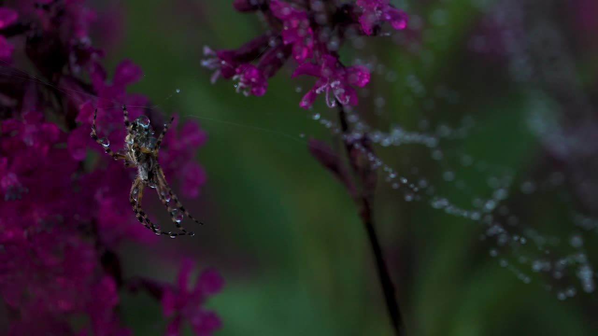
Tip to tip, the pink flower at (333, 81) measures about 1.6 cm.
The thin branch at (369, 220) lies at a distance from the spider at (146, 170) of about 5.4 cm.
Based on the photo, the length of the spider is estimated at 3.2 cm.
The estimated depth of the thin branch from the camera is 18.4 cm.
